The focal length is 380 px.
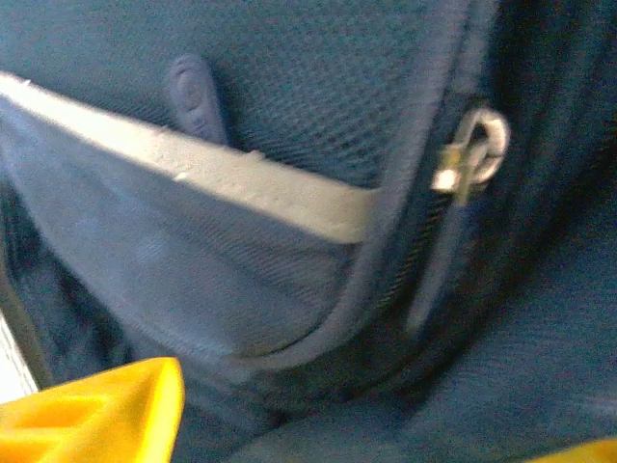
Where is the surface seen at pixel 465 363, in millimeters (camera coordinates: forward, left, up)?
(78, -32, -28)

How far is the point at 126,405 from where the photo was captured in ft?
0.227

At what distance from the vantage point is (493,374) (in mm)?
73

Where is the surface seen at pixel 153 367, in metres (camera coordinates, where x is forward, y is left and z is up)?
(0.084, 0.035, -0.030)

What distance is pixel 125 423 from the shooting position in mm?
68

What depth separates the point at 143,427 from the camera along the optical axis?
0.075m

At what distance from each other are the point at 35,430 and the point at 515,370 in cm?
8.4

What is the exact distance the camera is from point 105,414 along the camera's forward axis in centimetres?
6.5

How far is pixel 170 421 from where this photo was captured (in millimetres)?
88

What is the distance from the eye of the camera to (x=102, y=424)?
0.062m

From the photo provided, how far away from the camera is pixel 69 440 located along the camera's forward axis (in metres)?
0.058

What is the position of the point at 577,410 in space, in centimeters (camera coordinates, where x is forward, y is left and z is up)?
(6.4, -4.6, -3.1)

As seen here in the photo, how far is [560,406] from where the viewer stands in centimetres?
6.6
